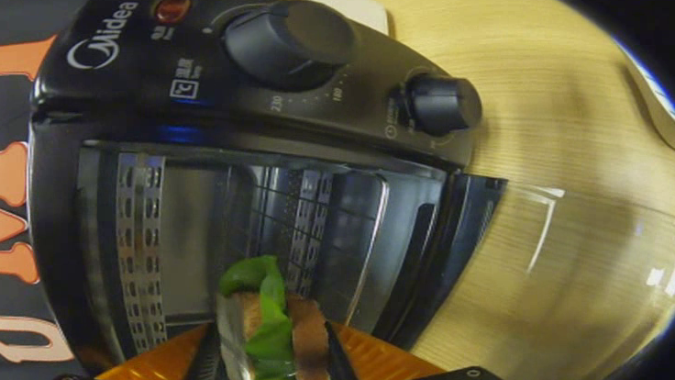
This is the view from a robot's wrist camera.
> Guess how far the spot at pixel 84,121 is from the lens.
About 0.053 m
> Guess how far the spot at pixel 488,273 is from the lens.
About 0.156 m
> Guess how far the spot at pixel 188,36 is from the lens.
About 0.063 m
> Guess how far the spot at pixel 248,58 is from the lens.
About 0.071 m
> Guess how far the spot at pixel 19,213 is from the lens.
About 0.288 m
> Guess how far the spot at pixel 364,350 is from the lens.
About 0.103 m
